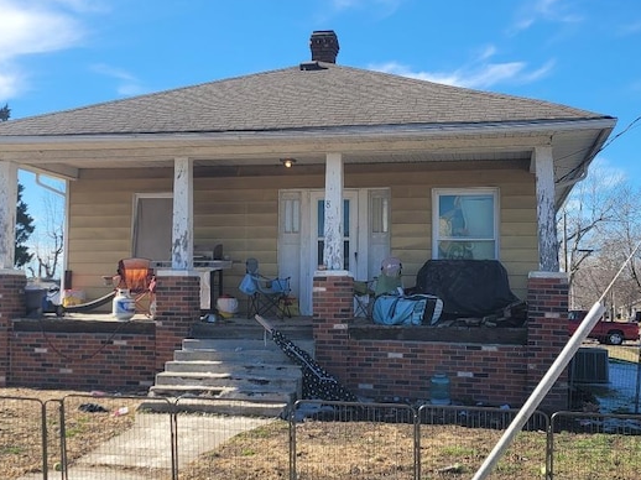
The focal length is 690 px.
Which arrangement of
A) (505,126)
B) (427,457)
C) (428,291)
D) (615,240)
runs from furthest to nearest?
1. (615,240)
2. (428,291)
3. (505,126)
4. (427,457)

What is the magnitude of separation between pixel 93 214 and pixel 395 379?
6556 millimetres

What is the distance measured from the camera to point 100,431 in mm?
7246

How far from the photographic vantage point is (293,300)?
37.5ft

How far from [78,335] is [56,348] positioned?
0.39m

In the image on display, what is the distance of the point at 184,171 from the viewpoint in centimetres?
994

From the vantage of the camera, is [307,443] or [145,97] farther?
[145,97]

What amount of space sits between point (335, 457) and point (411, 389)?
3.18 meters

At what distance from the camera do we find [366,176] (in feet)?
37.6

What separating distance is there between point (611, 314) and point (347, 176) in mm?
60861

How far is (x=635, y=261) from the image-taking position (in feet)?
238

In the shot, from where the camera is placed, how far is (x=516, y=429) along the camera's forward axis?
320cm

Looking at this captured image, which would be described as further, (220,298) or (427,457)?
(220,298)

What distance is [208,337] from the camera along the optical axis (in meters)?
9.70

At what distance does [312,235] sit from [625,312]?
7197 centimetres

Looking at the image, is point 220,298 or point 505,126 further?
point 220,298

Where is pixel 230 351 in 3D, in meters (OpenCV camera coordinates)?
(-1.20, 1.50, 9.14)

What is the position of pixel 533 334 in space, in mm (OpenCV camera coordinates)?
(2707, 1201, 8713)

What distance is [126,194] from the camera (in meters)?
12.4

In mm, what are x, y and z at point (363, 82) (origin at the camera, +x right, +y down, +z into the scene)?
(735, -2718, 11851)

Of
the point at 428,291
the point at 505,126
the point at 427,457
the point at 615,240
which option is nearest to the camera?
the point at 427,457

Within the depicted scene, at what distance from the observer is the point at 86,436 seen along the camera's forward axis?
276 inches

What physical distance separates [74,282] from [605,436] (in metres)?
9.24
